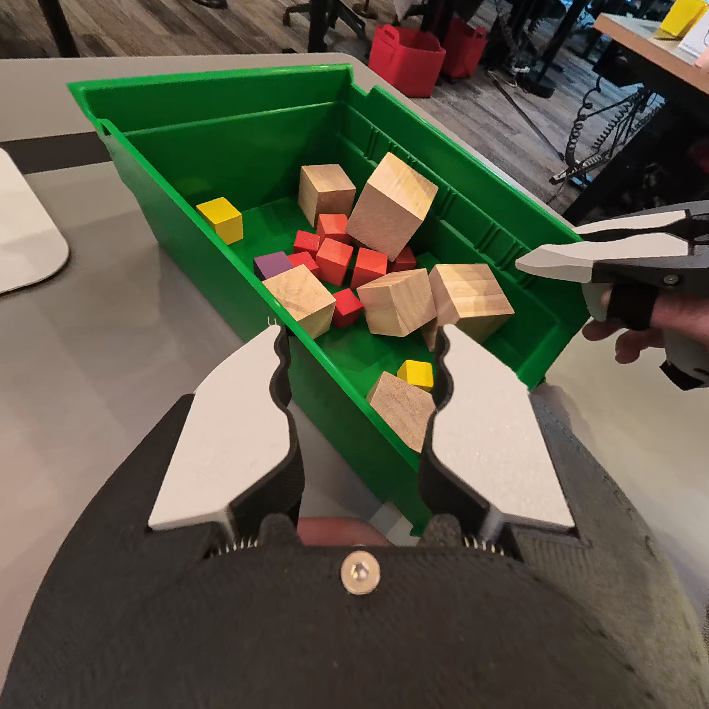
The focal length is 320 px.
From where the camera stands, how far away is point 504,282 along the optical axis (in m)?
0.256

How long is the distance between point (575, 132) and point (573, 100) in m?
2.562

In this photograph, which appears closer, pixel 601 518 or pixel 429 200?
pixel 601 518

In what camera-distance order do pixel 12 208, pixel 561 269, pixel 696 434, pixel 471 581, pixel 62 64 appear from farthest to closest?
pixel 62 64, pixel 696 434, pixel 12 208, pixel 561 269, pixel 471 581

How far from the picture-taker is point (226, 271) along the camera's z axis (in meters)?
0.158

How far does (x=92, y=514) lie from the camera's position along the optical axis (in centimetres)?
6.2

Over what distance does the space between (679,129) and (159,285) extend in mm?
2076

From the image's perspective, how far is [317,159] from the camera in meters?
0.304

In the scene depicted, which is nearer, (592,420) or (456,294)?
(456,294)

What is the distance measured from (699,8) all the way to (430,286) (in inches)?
77.80

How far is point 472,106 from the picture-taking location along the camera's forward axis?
8.023 feet

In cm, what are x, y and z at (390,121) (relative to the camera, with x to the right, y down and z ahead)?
(3.0, -19.1, 25.7)

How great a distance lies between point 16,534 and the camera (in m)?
0.158

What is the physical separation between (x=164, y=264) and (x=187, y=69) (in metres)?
0.330

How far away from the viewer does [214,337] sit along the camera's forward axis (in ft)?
0.757

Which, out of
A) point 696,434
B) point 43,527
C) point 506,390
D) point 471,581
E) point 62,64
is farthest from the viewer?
point 62,64

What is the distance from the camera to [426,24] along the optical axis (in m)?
2.305

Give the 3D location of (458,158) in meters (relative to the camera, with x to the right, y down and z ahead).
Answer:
(0.079, -0.149, 0.237)

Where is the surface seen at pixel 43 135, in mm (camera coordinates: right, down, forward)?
(-277, -197, 291)

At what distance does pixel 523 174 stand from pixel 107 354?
2.546 metres

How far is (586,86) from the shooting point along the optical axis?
356.8 cm

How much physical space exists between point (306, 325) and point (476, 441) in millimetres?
157

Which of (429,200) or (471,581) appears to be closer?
(471,581)
